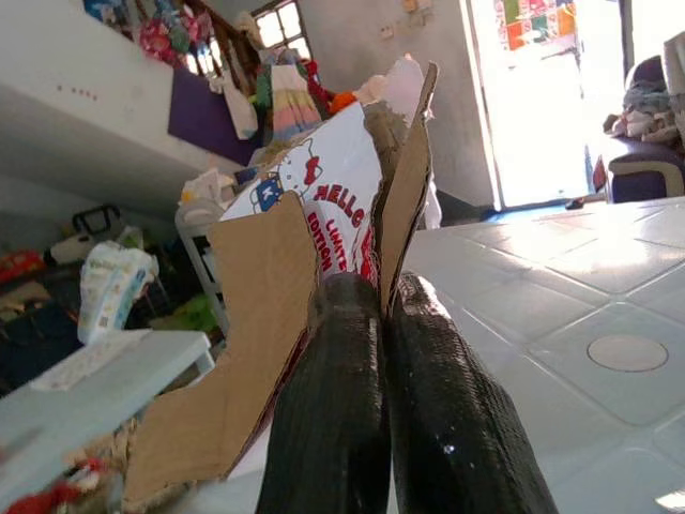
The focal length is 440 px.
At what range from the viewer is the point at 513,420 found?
0.201 ft

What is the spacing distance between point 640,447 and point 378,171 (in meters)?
0.220

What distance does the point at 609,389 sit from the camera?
10.98 inches

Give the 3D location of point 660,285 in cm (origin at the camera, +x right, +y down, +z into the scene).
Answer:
(28.1, 2.5, 38.2)

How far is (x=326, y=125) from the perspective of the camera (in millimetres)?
165

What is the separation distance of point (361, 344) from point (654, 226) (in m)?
0.572

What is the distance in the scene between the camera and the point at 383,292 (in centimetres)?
8.9

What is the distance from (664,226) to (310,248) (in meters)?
0.522

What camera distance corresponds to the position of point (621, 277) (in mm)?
415

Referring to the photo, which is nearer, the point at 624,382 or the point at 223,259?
the point at 223,259

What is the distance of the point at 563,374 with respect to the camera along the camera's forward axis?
0.306 m

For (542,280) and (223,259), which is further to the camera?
(542,280)

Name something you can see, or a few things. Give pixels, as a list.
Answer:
- cardboard scrap [268, 322]

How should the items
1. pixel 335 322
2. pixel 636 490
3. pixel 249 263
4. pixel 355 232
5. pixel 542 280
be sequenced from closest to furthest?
pixel 335 322 < pixel 355 232 < pixel 249 263 < pixel 636 490 < pixel 542 280

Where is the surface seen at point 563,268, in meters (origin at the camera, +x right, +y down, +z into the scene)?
(0.237, 0.012, 0.466)

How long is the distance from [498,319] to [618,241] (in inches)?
8.12

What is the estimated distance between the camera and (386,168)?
12.9 cm

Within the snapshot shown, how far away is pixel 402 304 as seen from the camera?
0.081 m
